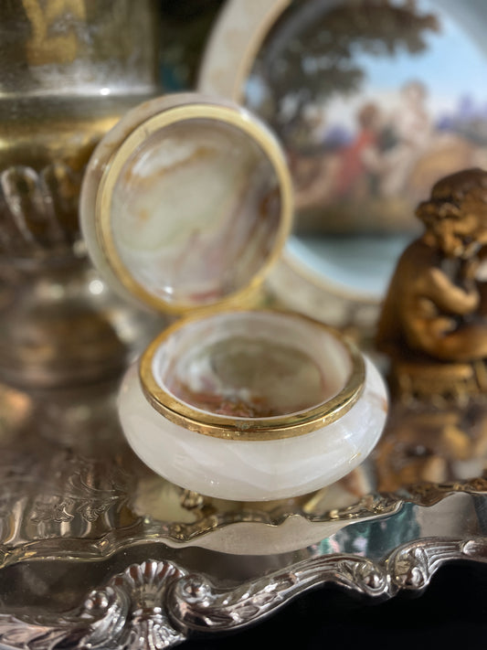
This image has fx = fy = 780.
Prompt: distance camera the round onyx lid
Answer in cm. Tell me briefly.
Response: 37.7 cm or so.

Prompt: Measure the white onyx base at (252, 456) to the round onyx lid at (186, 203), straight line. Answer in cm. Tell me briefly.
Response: approx 14.7 cm

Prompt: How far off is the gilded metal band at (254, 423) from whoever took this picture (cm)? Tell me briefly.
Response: Somewhere near 28.4 cm.

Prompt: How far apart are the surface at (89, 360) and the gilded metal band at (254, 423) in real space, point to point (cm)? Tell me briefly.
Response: The distance is about 15.1 cm.

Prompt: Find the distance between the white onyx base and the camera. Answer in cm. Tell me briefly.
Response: About 28.0 cm from the camera.

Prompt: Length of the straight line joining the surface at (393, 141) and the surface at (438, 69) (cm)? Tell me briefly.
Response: Roughly 4.5 cm.

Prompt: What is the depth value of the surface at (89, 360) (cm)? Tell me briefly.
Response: 40.8 cm, roughly.

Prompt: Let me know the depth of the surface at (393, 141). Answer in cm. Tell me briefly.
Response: 44.7 cm.

